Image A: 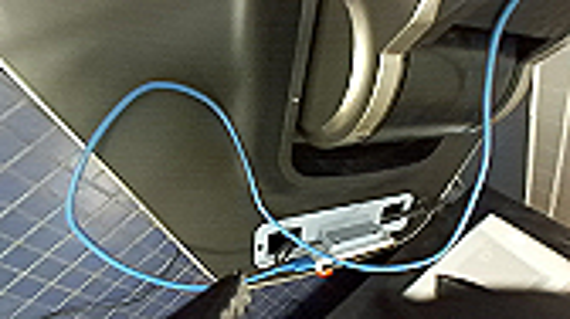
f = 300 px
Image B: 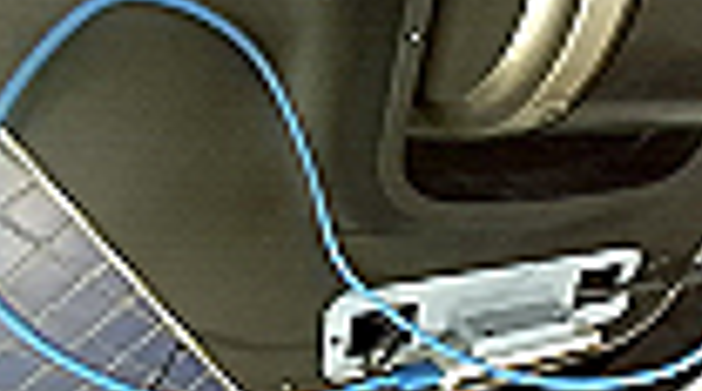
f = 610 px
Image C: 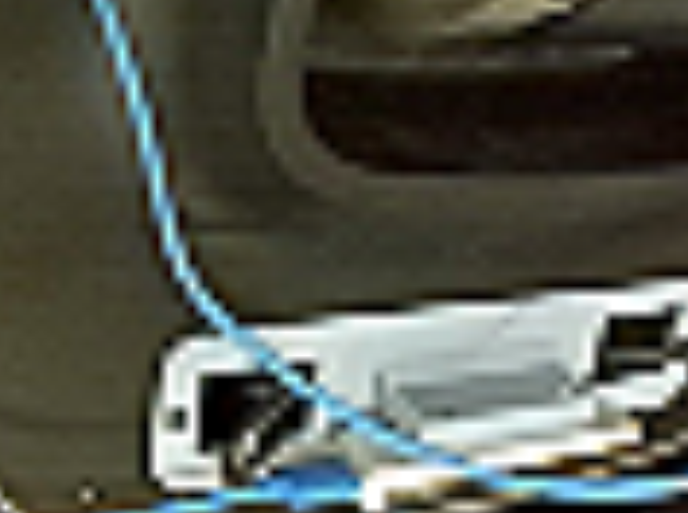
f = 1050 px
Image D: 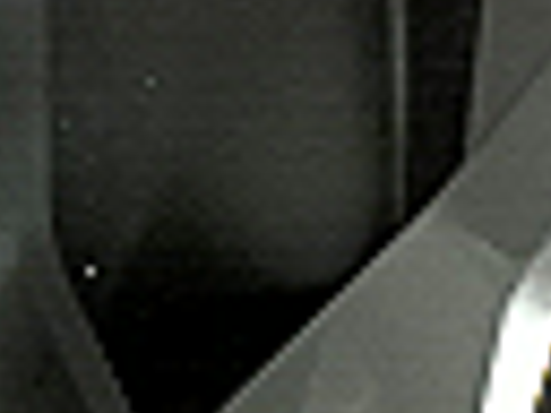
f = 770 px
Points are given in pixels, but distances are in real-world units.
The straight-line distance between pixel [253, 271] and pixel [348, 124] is 7.3 centimetres.
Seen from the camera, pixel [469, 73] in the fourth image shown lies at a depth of 33.0 centimetres.
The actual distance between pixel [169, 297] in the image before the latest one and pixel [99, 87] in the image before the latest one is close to 6.2 centimetres.
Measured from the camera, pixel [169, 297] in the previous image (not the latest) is 28.0 centimetres away.
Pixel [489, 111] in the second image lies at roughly 21.2 centimetres from the camera.
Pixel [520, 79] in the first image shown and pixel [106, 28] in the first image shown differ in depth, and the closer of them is pixel [106, 28] in the first image shown.
